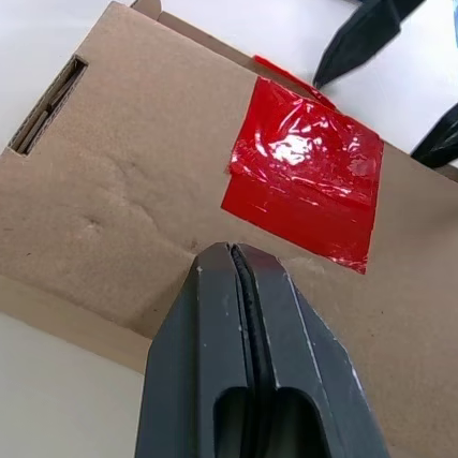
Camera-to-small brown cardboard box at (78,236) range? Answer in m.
0.094 m
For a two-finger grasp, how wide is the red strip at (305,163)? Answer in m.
0.046 m
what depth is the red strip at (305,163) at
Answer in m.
0.120 m
